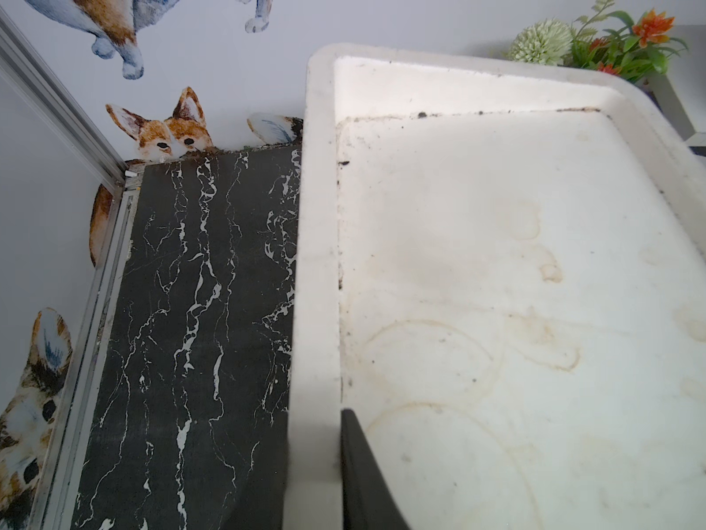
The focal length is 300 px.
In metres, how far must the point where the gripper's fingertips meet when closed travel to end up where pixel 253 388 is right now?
0.28

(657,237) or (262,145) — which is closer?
(657,237)

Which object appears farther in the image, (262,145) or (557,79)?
(262,145)

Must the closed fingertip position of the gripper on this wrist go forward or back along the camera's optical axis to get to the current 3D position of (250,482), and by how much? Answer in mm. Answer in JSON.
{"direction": "back", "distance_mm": 30}

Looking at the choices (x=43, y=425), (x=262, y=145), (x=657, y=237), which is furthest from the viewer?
(x=262, y=145)

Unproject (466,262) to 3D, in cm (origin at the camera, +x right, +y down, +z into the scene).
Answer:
(4.8, -0.1, 13.7)

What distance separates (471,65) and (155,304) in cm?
41.9

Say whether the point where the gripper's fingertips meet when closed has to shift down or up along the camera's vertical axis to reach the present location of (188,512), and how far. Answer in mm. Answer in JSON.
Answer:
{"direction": "down", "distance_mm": 187}

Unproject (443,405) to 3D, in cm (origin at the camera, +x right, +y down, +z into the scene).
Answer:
(3.2, 4.8, 11.3)

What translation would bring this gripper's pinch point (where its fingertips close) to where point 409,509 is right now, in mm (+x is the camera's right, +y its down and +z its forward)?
(29, 24, 3)

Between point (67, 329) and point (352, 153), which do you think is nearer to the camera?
point (352, 153)

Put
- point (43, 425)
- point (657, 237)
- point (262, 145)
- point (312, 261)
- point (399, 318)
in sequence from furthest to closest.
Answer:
point (262, 145) → point (43, 425) → point (657, 237) → point (399, 318) → point (312, 261)

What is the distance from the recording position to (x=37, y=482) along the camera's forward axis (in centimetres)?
31.2

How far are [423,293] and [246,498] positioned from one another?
93mm

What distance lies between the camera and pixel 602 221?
0.15m

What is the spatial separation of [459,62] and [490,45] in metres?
0.39

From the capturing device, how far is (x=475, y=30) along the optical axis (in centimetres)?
43.8

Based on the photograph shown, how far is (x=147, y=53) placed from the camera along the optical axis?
36.0 cm

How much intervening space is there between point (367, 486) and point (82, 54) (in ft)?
1.79

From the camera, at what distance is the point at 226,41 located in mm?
374

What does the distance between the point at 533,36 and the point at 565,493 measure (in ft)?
1.41

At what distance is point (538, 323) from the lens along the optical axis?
12.8 cm

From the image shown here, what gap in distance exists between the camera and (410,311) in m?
0.13

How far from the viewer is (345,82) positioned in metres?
0.16

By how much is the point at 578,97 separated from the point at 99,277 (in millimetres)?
589

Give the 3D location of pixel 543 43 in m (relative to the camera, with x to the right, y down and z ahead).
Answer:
(0.215, -0.237, 0.365)

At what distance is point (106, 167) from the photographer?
0.46 meters
